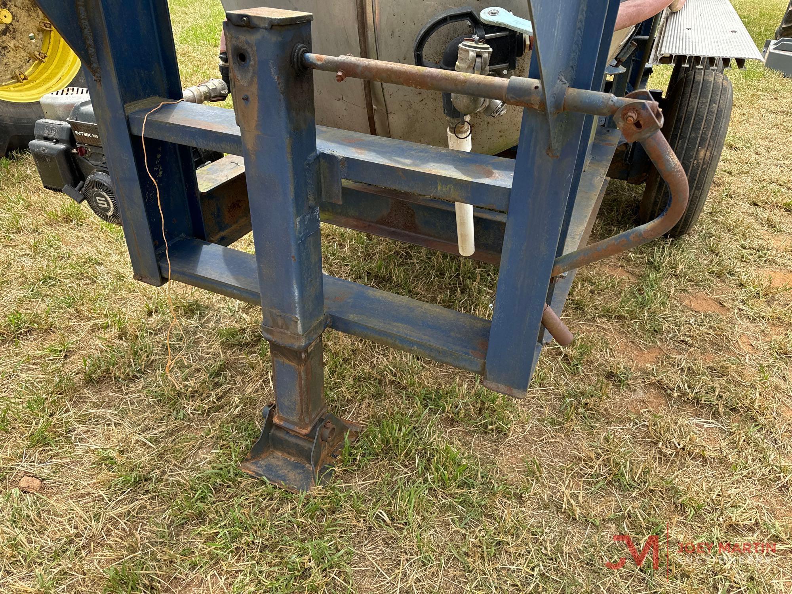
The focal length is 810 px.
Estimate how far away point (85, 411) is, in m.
1.674
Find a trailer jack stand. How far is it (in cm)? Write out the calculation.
Location: (298, 451)
Opposite edges: (241, 467), (358, 434)
Span in the image = √((358 − 241)² + (467 − 434)²) = 122 px
Actual span ≈ 23.2 cm
Distance from the camera = focal length × actual span ÷ span in the image = 810 × 23.2 ÷ 122 = 154.0 cm
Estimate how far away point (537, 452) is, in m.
1.623
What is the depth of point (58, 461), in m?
1.561
